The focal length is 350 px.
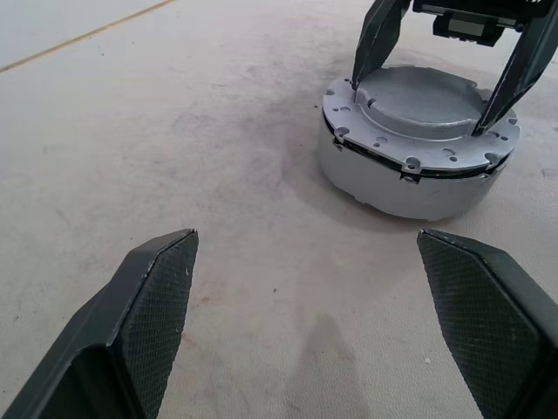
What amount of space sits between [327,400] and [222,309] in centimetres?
4.8

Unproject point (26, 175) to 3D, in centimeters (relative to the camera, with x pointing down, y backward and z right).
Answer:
(-1.8, -17.5, -13.1)

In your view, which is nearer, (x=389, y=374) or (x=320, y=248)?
(x=389, y=374)

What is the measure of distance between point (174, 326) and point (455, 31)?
0.689 ft

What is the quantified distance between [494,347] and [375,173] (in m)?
0.096

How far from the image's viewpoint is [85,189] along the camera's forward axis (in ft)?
0.556

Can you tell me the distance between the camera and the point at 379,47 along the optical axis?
184 millimetres

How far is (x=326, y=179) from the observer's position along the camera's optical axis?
0.597 feet

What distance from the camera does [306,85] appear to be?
246 millimetres

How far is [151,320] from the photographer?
6.8 centimetres

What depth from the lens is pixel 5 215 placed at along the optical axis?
15.7 centimetres

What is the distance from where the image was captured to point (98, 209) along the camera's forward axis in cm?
16.1

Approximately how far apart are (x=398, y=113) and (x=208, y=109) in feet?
0.395

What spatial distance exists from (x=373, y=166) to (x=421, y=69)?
0.080 metres

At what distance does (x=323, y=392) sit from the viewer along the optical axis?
0.364 ft

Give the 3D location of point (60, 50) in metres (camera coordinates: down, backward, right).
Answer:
(-0.129, -0.272, -0.176)

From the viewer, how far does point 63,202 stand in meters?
0.164

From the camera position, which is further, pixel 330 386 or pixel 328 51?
pixel 328 51

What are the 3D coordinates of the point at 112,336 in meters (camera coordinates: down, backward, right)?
(0.021, -0.057, -0.028)

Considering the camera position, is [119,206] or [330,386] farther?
[119,206]

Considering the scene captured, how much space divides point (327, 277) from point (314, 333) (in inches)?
0.99

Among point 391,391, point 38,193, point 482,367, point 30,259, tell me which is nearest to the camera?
point 482,367

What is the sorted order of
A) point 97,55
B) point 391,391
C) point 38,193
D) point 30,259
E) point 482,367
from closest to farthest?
1. point 482,367
2. point 391,391
3. point 30,259
4. point 38,193
5. point 97,55
